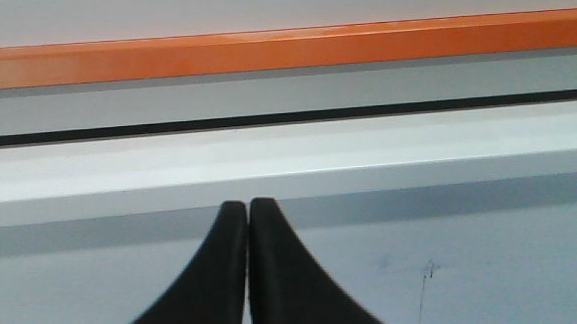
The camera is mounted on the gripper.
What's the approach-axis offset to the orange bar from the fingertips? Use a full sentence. The remaining forward travel before the fingers are even with the orange bar is 0.203 metres.
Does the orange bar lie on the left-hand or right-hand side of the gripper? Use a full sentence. Relative to the end effector, the orange bar falls on the right.
